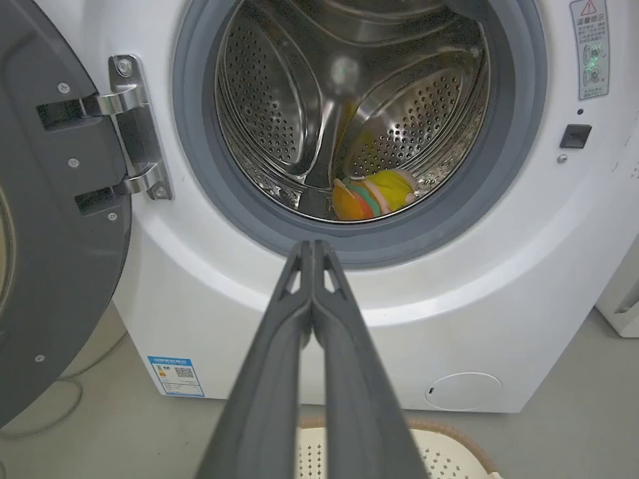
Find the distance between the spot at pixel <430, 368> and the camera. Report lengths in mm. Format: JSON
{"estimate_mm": 474}
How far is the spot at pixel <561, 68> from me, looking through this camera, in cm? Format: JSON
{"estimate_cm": 26}
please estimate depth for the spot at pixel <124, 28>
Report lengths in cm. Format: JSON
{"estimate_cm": 27}
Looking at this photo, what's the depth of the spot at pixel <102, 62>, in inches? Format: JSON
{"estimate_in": 11}
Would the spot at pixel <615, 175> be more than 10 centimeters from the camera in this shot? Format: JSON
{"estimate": true}
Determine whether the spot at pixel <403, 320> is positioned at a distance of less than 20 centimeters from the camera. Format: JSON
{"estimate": false}
